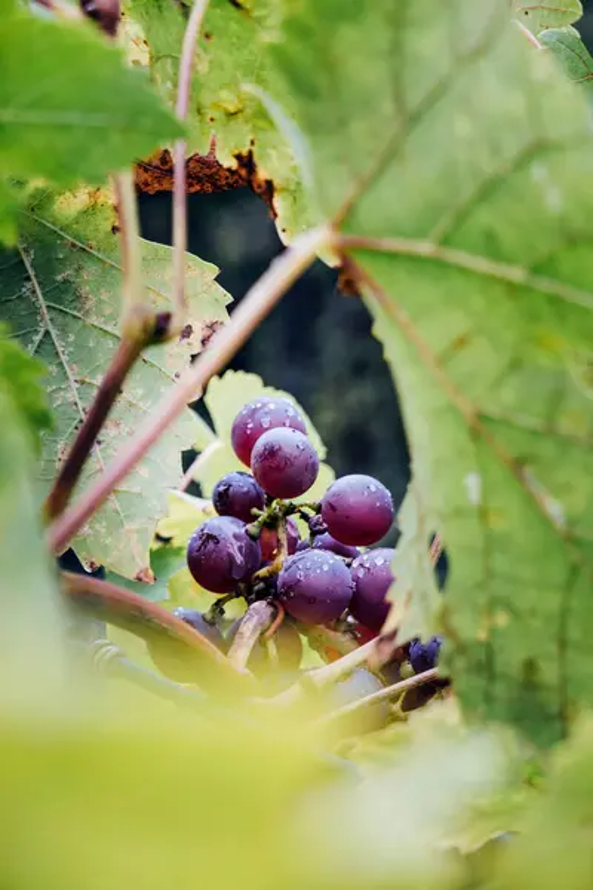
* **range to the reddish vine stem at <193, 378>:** 9.2 inches.
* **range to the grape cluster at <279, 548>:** 13.7 inches.
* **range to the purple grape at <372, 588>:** 13.1 inches.
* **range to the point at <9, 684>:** 6.4 inches.
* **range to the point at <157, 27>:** 13.4 inches.
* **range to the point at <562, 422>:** 9.3 inches.
